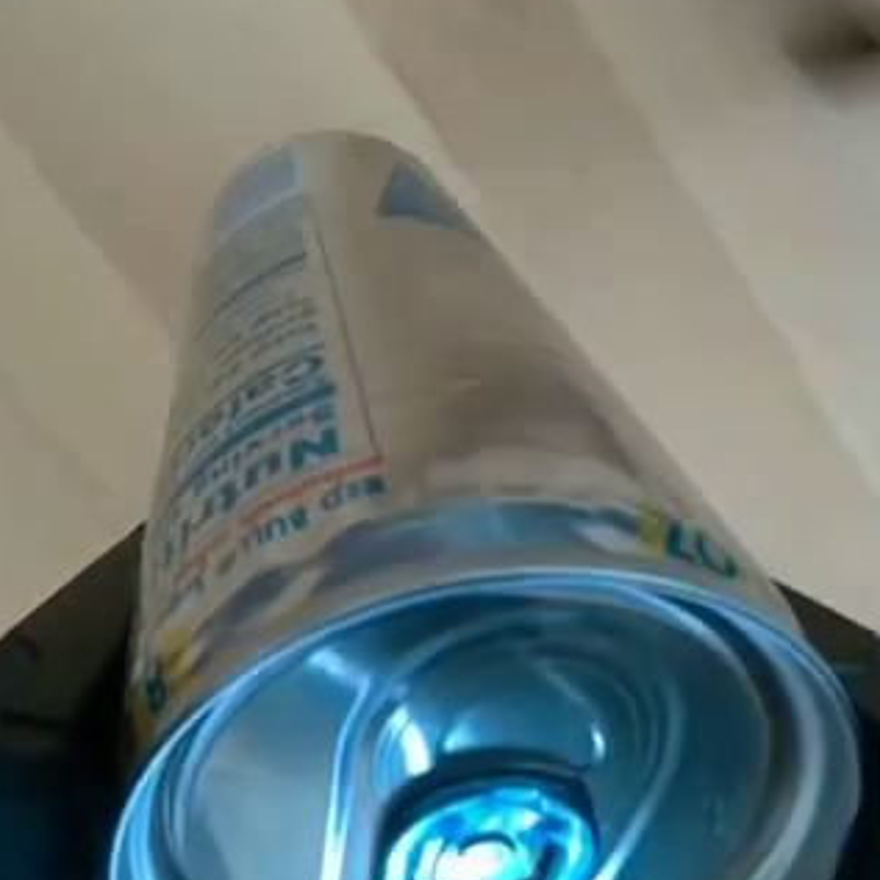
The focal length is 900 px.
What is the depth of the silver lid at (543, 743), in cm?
6.3
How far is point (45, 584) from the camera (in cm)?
27.6
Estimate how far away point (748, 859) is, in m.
0.073
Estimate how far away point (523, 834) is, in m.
0.070
